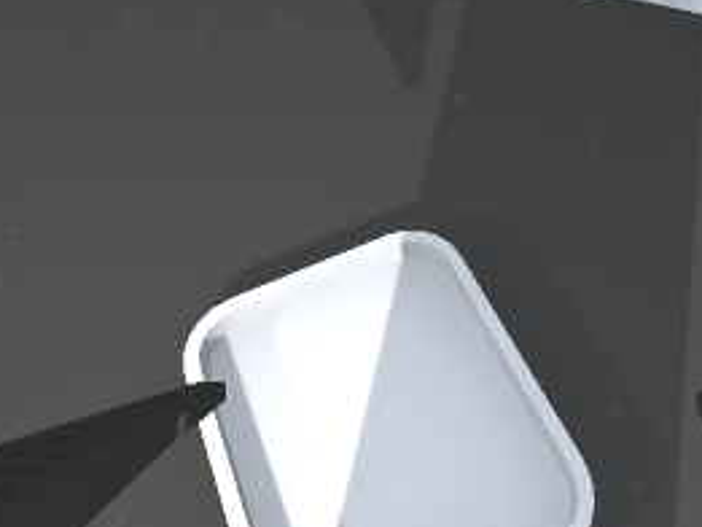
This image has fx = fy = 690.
Which is nearer to the camera, would you say: the point at (165, 73) or the point at (49, 396)? Return JSON.
=> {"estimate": "point at (49, 396)"}
How far is the tray at (383, 453) from where the picture was taken? Report lengths in metres. Return JSON.
=> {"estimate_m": 0.281}
what is distance of the point at (318, 229) to the camera
Report lengths in metres. Return JSON.
=> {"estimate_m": 0.344}
What is the distance between the camera and the point at (571, 108)? Report lengths in metres. Return JSON.
=> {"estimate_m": 0.367}
In this picture, how far from the camera is the point at (488, 108)? Report lengths in metres. Return JSON.
=> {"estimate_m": 0.374}
How much distance separates the camera from the point at (267, 79)? Report lengths in metres. Return JSON.
=> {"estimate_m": 0.404}
How far from the camera would you say the point at (90, 151) is? Report lengths in metres. Return JSON.
=> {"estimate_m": 0.388}
